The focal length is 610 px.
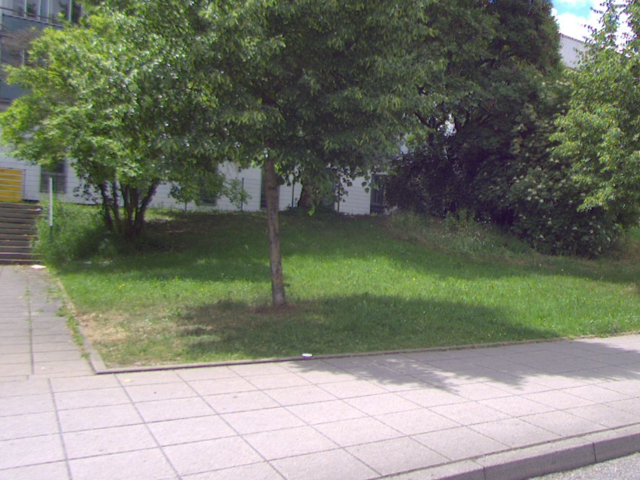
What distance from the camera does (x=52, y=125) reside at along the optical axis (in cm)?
1307

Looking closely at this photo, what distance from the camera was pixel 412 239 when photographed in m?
18.0

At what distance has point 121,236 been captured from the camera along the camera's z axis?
1636cm

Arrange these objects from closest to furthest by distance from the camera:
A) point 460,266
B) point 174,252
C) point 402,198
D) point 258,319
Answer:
point 258,319
point 460,266
point 174,252
point 402,198

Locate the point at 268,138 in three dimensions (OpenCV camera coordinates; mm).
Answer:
(-741, -1432, 9116)

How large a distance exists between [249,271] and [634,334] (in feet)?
24.4

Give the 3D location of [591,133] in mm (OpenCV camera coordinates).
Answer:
(5864, -2224, 12495)

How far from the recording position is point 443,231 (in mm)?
18929

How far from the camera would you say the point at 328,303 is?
9.11 metres

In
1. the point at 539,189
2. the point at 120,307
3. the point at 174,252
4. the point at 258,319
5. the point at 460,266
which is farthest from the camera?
the point at 539,189

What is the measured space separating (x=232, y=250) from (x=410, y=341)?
8.69 metres

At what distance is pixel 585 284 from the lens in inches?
498

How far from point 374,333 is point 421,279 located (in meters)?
4.86

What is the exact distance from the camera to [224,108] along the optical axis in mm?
7328

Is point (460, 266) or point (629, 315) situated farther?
point (460, 266)

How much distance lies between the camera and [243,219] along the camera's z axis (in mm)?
19758

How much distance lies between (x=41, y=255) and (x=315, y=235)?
7.24 metres

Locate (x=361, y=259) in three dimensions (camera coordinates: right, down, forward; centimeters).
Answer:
(103, 45, 1475)

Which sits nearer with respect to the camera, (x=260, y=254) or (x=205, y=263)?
(x=205, y=263)

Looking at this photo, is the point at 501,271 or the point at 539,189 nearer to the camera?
the point at 501,271

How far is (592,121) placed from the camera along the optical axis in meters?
12.4

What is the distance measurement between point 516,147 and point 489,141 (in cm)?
134

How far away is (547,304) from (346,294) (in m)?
3.37
